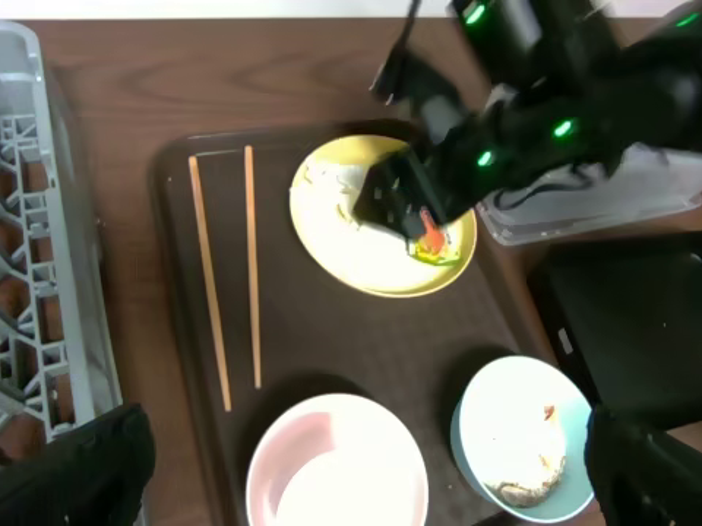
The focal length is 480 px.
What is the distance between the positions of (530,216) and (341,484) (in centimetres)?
33.6

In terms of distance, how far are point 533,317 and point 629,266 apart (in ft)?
0.51

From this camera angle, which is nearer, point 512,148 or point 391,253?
point 512,148

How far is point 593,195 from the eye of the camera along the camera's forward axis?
20.71 inches

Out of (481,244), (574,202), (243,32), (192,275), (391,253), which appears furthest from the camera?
(243,32)

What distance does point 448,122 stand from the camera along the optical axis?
1.156ft

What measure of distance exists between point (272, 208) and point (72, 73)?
0.25 meters

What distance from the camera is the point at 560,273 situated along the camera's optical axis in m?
0.49

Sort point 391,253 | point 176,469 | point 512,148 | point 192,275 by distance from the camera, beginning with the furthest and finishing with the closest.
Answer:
1. point 391,253
2. point 192,275
3. point 176,469
4. point 512,148

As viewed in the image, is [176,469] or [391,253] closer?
[176,469]

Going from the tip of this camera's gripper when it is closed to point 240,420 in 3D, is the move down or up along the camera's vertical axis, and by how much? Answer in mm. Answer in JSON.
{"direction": "down", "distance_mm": 84}

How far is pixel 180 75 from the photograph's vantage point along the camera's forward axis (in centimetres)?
51.0

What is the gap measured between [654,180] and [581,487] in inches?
14.43

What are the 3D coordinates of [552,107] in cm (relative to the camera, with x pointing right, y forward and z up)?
(11.6, 26.8, 9.0)

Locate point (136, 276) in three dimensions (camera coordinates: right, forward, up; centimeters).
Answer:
(-17.5, 39.4, -1.1)

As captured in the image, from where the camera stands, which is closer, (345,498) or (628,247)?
(345,498)

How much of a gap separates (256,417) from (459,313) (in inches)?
8.00

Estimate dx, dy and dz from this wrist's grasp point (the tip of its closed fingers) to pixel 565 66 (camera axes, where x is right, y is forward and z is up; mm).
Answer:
(114, 156, 140)

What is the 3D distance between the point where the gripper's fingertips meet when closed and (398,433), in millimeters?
252

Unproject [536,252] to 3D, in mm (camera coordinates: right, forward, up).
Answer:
(196, 496, 12)

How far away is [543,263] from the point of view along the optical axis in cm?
45.9

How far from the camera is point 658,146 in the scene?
22.6 centimetres

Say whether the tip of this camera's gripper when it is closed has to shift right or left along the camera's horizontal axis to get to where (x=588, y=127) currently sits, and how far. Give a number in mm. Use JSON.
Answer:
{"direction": "right", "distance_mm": 126}

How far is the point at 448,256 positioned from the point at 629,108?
0.24 metres

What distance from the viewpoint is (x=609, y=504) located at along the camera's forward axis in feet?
0.27

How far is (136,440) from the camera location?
9.4 cm

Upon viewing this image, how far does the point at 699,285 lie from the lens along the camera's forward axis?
20.66 inches
